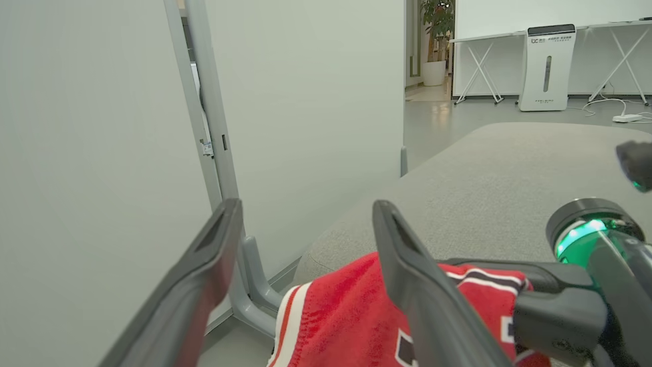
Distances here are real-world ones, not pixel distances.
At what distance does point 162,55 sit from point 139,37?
0.048 metres

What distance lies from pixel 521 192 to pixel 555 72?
2.950 meters

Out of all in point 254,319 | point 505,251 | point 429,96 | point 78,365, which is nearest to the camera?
point 505,251

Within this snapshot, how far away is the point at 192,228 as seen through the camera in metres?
0.666

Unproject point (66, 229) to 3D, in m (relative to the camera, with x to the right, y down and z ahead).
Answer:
(-0.408, 0.072, 0.474)

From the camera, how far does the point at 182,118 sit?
0.620 meters

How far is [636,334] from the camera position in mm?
110

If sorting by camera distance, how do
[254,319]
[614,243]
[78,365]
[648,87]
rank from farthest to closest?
[648,87]
[254,319]
[78,365]
[614,243]

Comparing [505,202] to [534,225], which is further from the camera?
[505,202]

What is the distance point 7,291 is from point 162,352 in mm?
575

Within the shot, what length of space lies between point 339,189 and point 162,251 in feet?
2.042

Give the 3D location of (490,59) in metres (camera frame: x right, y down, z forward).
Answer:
(1.756, -1.328, 3.660)

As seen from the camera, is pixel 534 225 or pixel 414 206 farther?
pixel 414 206

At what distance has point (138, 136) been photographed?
1.815 feet

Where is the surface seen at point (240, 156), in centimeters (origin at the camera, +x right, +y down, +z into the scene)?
(-19.8, -6.3, 74.8)

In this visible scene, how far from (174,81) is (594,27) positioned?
11.750 ft

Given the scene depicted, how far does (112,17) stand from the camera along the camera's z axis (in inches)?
19.50

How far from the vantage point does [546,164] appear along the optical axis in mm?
717

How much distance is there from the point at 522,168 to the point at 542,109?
2.867m

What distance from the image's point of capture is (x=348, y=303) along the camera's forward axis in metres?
0.148

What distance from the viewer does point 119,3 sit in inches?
19.74

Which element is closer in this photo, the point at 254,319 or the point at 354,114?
the point at 254,319

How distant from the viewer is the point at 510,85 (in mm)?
3628
